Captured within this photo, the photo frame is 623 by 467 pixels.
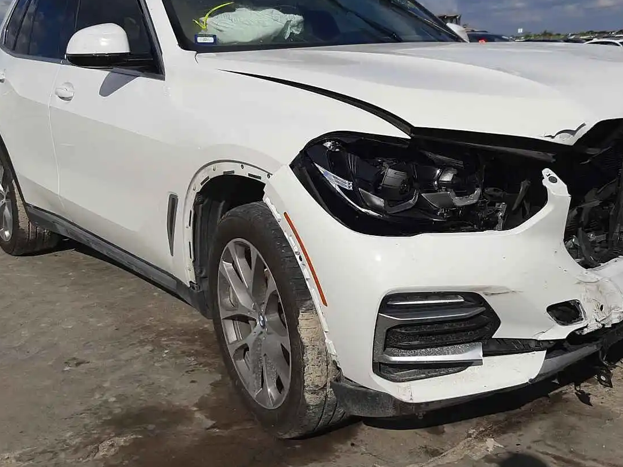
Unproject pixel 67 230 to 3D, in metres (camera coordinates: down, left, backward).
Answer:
(-0.02, 1.33, -4.33)

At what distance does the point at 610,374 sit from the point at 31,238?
376 centimetres

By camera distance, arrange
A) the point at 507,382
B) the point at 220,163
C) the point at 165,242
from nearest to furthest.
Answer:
the point at 507,382 → the point at 220,163 → the point at 165,242

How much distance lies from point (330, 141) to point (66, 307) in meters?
2.54

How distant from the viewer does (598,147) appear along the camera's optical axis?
2.40 m

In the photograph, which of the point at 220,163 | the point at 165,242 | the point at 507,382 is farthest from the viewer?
the point at 165,242

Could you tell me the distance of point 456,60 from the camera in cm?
272

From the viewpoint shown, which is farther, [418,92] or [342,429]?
[342,429]

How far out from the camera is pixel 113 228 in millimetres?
3652

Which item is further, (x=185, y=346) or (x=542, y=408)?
(x=185, y=346)

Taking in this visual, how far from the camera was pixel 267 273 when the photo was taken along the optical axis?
104 inches

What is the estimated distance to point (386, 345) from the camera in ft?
7.47

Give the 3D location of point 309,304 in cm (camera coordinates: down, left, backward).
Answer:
(22, 1, -242)

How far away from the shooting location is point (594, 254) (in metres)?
2.48

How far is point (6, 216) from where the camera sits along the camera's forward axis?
17.5 feet

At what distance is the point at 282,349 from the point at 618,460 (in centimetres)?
118

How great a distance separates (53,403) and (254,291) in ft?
3.61

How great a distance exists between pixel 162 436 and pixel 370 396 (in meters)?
0.97

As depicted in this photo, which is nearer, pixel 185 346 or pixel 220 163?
pixel 220 163

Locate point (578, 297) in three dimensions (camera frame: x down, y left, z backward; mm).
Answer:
(193, -802, -2306)

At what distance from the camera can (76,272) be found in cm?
502

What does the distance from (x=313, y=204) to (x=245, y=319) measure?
75 centimetres

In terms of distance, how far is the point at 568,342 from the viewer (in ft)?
7.84
